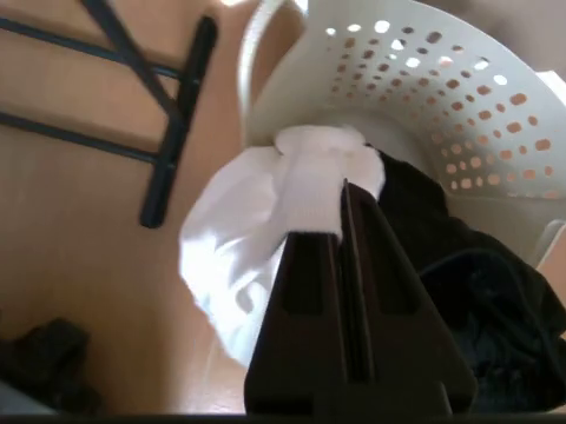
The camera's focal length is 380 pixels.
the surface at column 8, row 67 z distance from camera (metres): 0.711
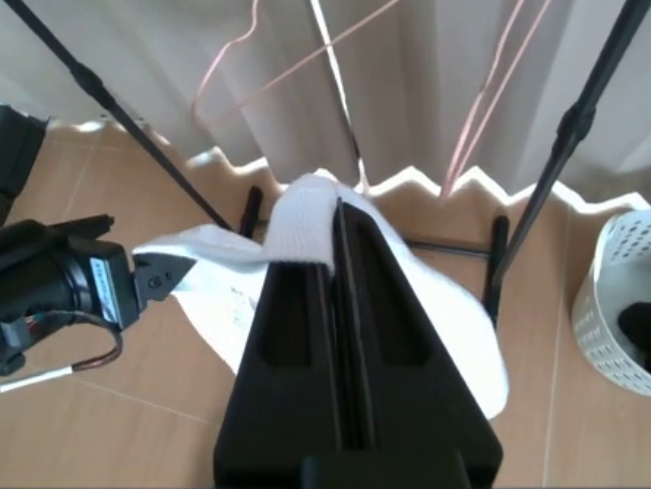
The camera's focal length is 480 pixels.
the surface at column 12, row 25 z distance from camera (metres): 1.172
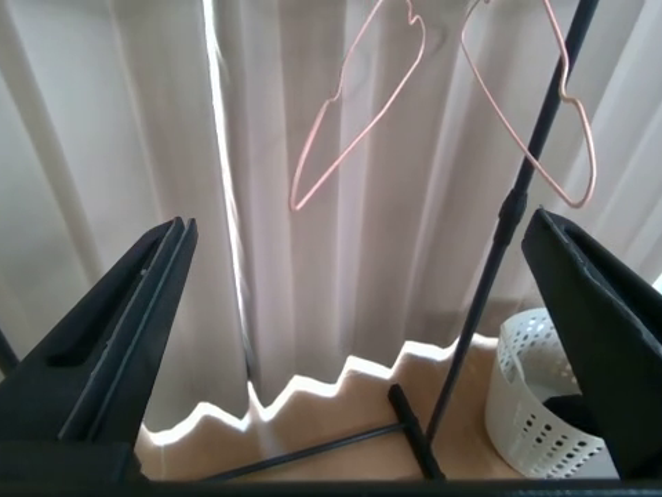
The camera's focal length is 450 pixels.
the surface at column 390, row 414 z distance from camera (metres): 1.297
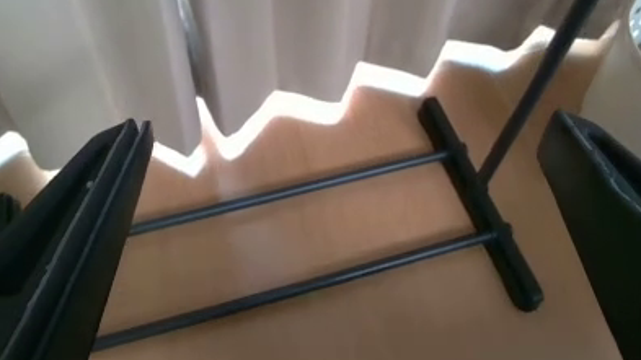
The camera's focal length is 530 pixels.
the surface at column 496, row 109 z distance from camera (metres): 1.032
